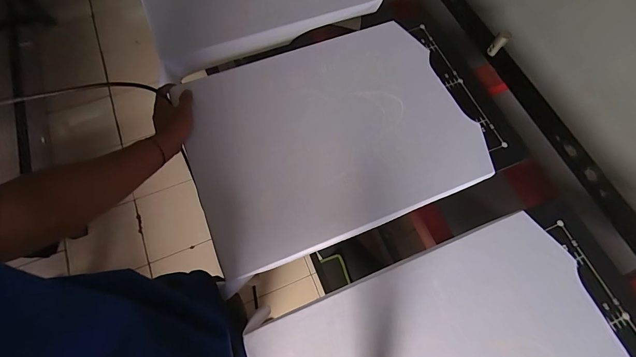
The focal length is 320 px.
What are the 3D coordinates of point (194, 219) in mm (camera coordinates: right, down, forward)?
(-574, 190, 1503)

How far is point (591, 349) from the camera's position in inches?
19.31

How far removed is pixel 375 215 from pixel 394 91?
0.27m

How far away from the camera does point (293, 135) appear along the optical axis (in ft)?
2.10

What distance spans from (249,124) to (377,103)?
0.26 m

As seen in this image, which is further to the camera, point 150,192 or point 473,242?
point 150,192

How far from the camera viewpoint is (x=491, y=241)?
21.49 inches

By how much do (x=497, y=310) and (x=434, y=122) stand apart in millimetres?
350

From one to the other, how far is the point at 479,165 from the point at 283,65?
434mm

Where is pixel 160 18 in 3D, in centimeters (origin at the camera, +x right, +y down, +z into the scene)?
(-56.5, -57.5, 115.9)

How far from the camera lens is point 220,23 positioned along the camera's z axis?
116.1cm

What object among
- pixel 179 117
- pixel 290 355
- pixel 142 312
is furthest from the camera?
pixel 179 117

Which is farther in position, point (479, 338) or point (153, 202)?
point (153, 202)

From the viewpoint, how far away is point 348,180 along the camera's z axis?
60.1 centimetres

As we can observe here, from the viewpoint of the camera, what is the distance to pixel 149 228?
1497 mm

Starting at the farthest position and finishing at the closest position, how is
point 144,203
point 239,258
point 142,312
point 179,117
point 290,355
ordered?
point 144,203 → point 179,117 → point 239,258 → point 290,355 → point 142,312

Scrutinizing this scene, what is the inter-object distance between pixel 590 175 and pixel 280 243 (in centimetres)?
57.2

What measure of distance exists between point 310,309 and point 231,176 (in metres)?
0.28

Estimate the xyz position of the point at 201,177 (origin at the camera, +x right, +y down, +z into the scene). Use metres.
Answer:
(-0.215, -0.002, 0.597)

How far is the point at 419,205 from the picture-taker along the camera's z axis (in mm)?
570

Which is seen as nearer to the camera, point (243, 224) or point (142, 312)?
point (142, 312)

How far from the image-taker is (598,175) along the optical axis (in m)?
0.58

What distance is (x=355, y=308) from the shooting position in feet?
1.64
